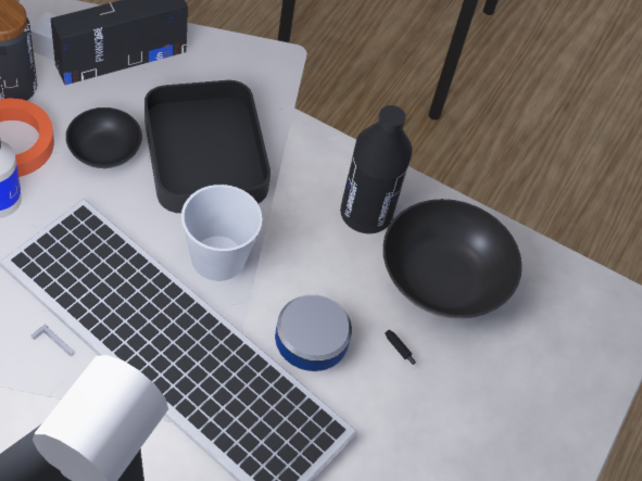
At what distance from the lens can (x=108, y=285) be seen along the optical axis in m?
1.288

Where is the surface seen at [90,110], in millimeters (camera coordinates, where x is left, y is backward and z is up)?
(290, -1411, 164)

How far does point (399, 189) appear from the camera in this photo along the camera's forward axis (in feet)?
4.388

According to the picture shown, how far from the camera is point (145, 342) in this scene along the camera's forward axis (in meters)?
1.249

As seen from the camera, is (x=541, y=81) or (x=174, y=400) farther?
(x=541, y=81)

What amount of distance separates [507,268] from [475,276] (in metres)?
0.042

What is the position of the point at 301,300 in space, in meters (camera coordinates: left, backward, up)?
(0.022, -1.285, -0.068)

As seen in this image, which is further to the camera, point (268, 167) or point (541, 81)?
point (541, 81)

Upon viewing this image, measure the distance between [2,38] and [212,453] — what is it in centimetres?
55.4

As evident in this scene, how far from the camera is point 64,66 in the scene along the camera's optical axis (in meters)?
1.434

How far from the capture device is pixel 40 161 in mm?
1377

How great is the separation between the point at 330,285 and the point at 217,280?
0.134 metres

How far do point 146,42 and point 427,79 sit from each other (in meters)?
1.236

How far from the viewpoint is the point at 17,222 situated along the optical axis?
4.385 ft

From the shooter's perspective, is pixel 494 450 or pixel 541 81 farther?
pixel 541 81

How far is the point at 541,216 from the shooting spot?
2.422 metres

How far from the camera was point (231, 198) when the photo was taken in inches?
51.50
